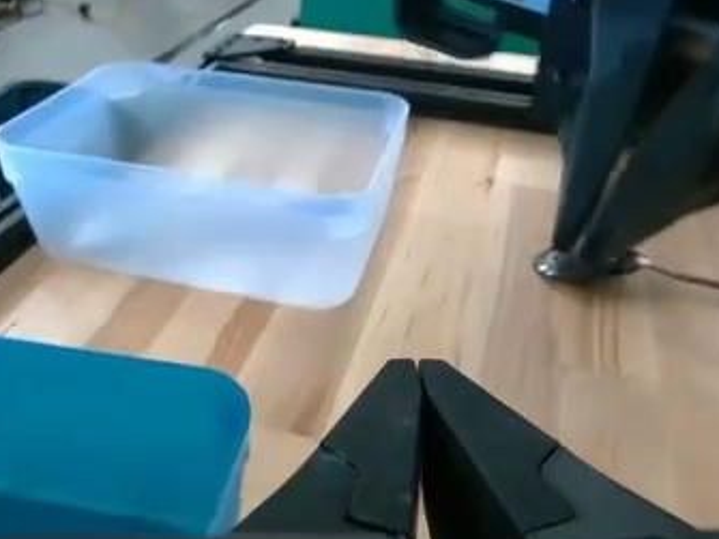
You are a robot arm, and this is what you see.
point (471,265) camera range: 0.376 m
depth reading for point (194,202): 0.317 m
camera range to point (37,383): 0.218 m
depth margin point (675,99) over point (443,488): 0.065 m
point (267,80) distance to camera: 0.414 m
point (119,525) camera range: 0.236 m
